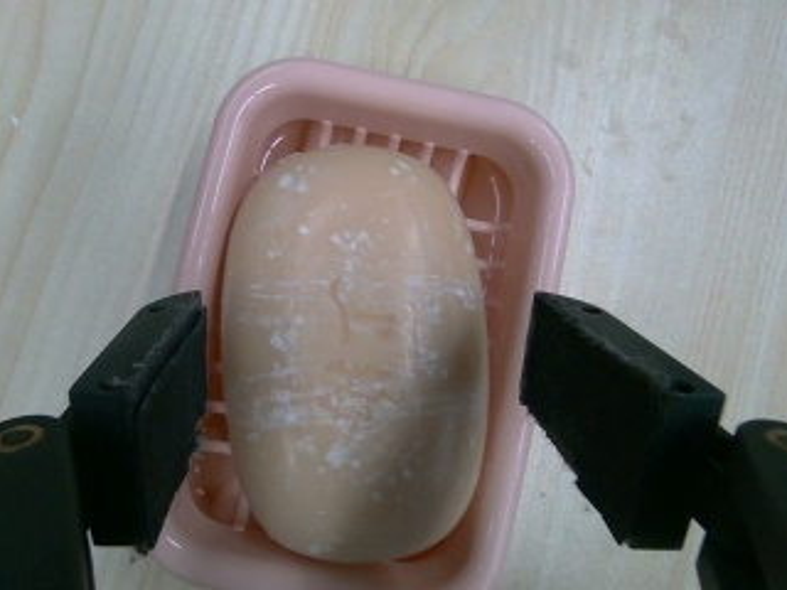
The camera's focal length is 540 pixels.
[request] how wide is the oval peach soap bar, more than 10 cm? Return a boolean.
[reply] false
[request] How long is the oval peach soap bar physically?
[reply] 8.9 cm
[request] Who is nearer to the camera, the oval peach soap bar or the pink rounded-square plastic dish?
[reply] the oval peach soap bar
